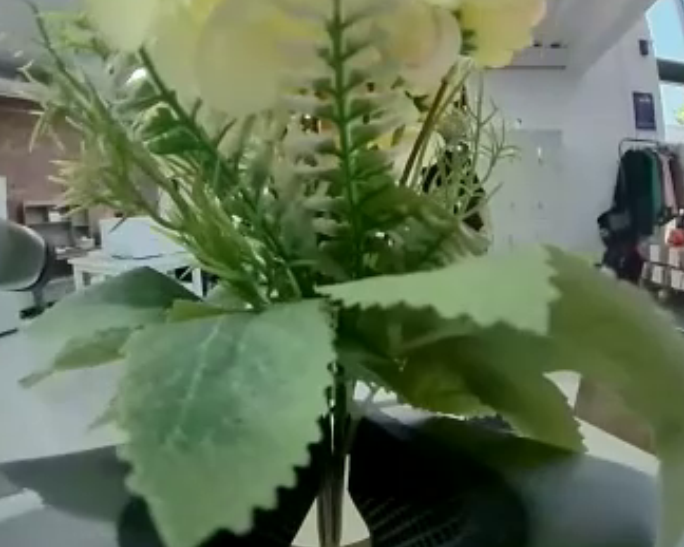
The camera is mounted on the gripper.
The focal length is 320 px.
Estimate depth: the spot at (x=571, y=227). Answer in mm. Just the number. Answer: 2889
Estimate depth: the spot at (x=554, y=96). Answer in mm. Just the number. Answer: 2719
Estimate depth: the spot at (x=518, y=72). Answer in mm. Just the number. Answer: 2799
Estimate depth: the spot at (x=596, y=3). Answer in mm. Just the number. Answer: 1707
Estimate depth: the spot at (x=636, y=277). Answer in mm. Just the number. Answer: 2413
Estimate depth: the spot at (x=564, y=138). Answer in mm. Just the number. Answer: 2765
